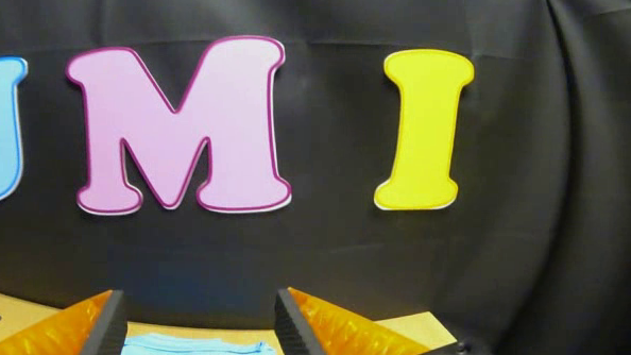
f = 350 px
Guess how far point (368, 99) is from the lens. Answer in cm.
About 53.0 cm.
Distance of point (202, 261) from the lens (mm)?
About 546 mm.
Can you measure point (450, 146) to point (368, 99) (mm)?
About 182 mm.
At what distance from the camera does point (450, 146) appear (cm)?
About 57.2 cm.
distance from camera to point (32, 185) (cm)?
About 44.2 cm.
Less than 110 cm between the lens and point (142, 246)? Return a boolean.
True
